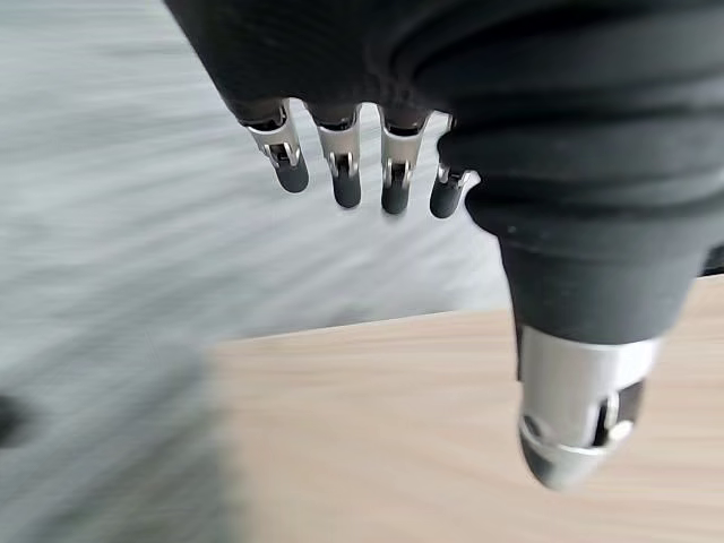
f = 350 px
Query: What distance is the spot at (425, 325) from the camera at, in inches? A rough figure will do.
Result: 11
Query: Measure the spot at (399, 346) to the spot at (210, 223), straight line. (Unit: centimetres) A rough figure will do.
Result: 51
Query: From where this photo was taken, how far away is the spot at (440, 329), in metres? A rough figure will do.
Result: 0.26
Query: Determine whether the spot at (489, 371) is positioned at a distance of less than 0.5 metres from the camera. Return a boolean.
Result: True
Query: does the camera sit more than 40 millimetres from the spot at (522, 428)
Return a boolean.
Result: True
